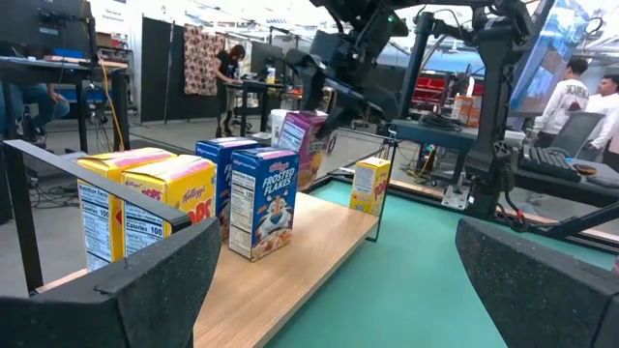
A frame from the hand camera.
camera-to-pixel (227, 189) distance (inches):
14.8
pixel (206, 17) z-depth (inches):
180.0
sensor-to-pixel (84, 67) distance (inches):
94.3
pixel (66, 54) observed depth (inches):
91.4
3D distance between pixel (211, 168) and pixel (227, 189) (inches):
3.7
